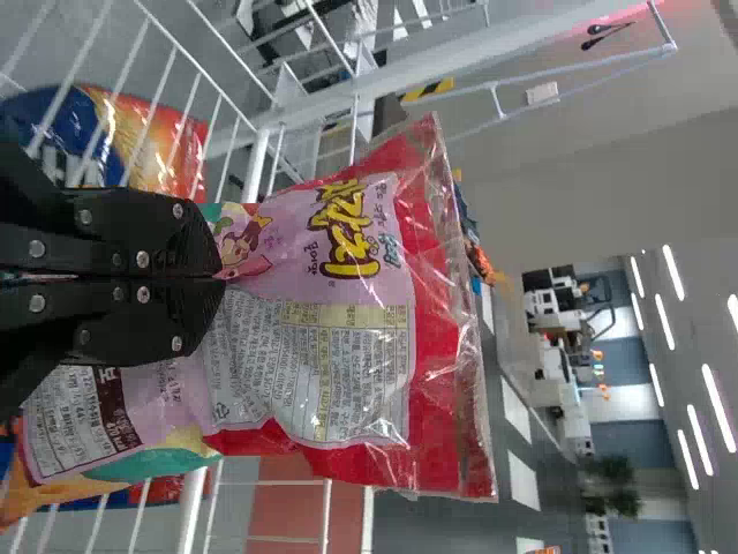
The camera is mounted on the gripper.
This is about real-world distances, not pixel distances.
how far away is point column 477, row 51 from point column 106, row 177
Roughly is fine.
274 millimeters or so.
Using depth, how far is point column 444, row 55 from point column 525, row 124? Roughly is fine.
My estimate is 1554 millimeters.
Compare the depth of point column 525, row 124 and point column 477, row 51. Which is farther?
That would be point column 525, row 124.
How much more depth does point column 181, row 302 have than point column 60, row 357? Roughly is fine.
Point column 181, row 302 sits 34 millimeters further back.
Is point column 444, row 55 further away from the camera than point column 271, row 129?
No.
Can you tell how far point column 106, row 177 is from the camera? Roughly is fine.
Close to 294 millimeters.
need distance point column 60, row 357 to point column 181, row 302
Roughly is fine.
It's about 38 millimeters.
